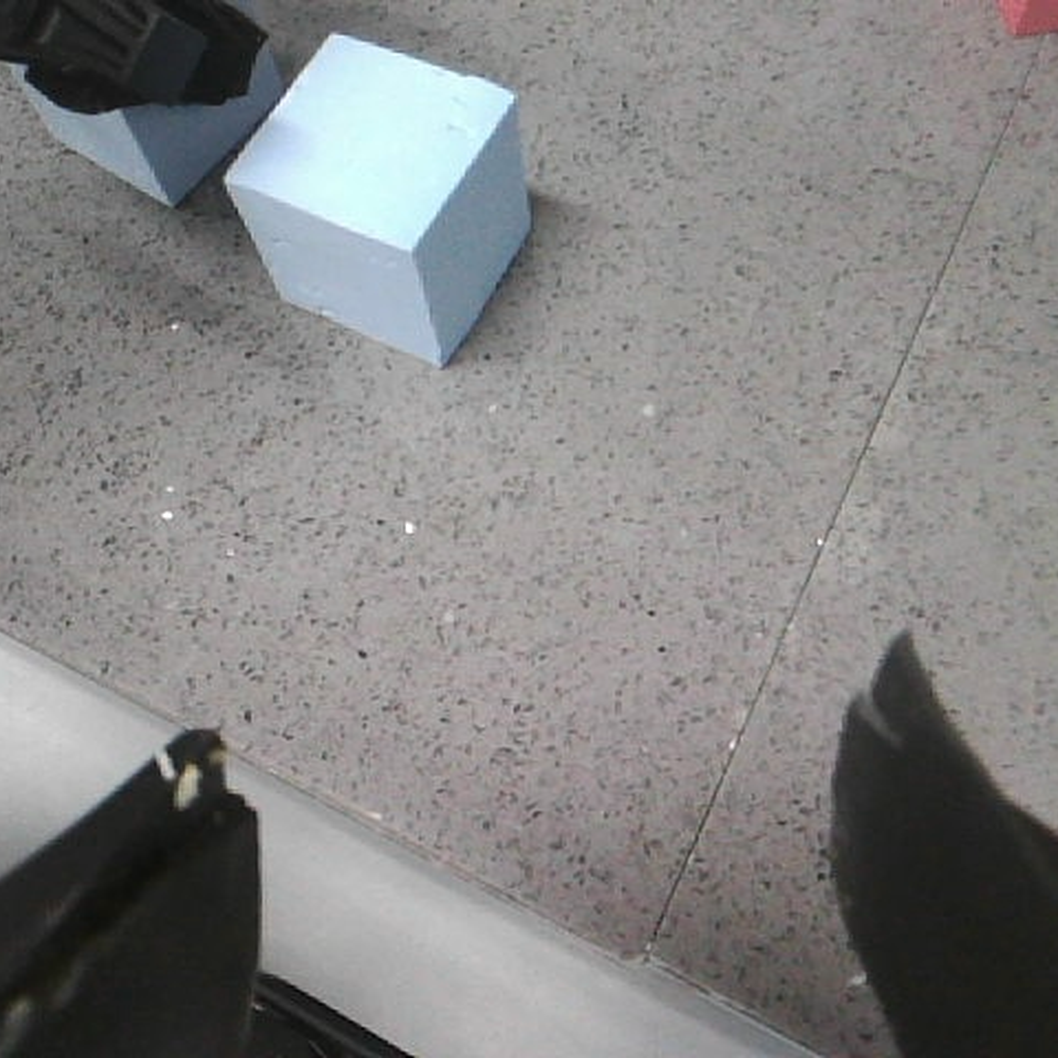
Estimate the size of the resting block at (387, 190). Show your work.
Actual size ~ 8.4 cm
Endpoints: (259, 135), (517, 247)
Size in pixels = sqrt((517 - 259)**2 + (247 - 135)**2) = 281 px
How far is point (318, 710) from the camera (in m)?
0.297
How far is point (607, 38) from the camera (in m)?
0.389
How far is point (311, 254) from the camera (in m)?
0.314
